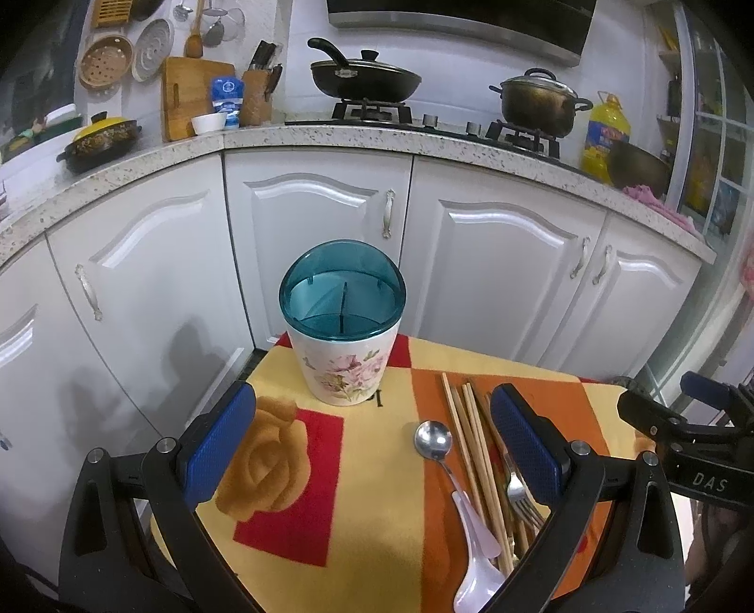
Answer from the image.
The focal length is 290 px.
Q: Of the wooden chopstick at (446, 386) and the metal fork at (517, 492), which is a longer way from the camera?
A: the wooden chopstick
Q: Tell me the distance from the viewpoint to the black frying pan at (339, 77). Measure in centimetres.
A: 55.1 centimetres
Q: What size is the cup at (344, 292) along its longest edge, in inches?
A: 6.8 inches
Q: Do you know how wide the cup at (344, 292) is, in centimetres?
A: 10.8 centimetres
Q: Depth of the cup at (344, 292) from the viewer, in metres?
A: 0.319 metres
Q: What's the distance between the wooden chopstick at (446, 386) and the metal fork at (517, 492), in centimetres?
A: 15.3 centimetres
